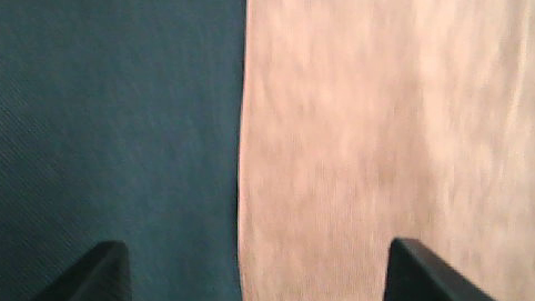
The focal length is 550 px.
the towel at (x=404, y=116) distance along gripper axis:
26.4 centimeters
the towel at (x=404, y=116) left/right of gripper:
Right
